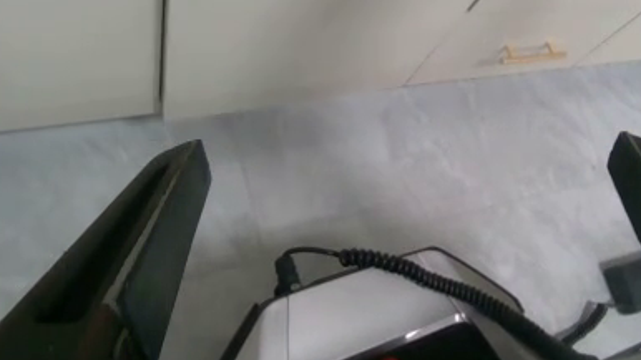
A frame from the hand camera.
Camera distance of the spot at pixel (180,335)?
77.9 cm
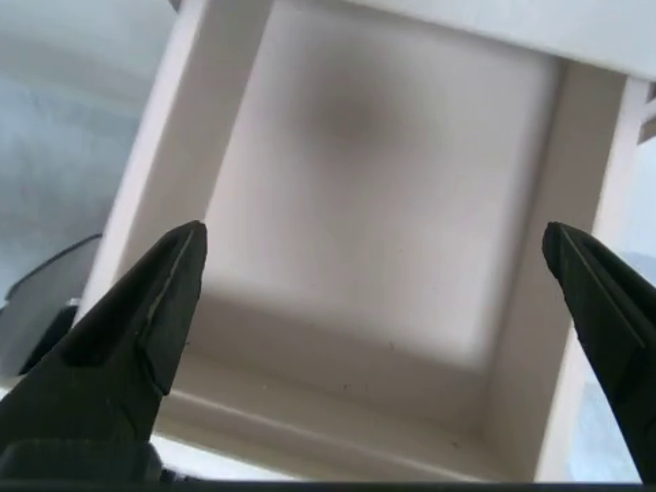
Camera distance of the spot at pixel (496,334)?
44.5 cm
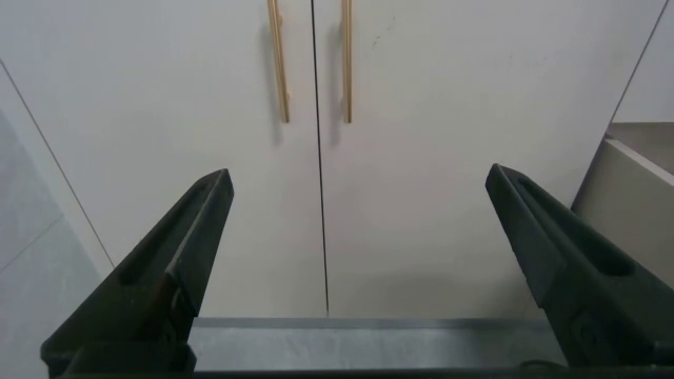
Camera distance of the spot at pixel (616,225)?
46.1 cm
